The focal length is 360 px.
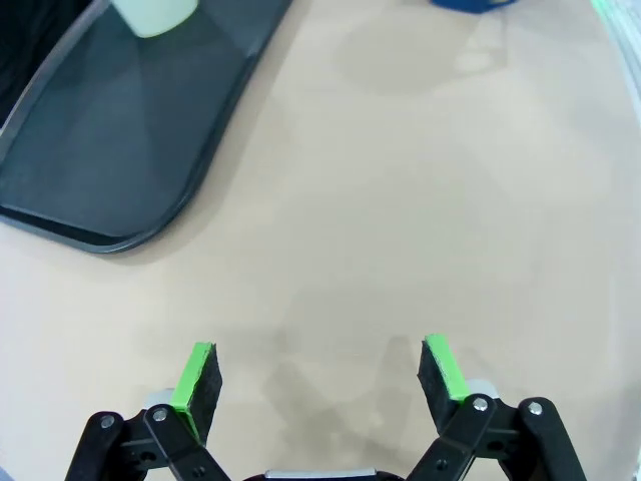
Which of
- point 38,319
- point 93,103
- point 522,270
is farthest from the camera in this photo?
point 93,103

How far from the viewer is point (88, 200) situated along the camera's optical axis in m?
0.210

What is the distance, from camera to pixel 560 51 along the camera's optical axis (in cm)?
21.3

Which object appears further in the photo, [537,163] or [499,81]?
[499,81]

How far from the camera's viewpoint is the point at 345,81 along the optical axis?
0.715 ft

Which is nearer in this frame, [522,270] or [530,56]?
[522,270]

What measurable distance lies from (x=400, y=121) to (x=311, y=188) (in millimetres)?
68

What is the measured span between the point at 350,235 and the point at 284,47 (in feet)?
0.504

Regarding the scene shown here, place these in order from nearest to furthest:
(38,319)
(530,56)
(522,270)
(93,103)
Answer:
1. (522,270)
2. (38,319)
3. (530,56)
4. (93,103)

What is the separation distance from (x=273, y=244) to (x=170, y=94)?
143 millimetres

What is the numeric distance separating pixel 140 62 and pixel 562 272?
0.338 m

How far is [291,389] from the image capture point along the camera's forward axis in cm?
16.3

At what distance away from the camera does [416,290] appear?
0.171 metres

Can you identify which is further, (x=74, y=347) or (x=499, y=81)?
(x=499, y=81)

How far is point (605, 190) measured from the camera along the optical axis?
0.572ft

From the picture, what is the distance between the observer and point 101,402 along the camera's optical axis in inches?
6.65

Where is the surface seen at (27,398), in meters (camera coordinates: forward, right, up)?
(0.173, -0.200, -0.103)

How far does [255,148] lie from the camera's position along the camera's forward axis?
0.684ft

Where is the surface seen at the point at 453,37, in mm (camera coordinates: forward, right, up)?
(224, 98, 155)

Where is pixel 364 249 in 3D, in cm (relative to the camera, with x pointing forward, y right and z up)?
(18.1, 2.2, -0.1)

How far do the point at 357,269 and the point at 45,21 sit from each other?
0.577 metres

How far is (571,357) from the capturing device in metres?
0.149

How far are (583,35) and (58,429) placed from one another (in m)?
0.502
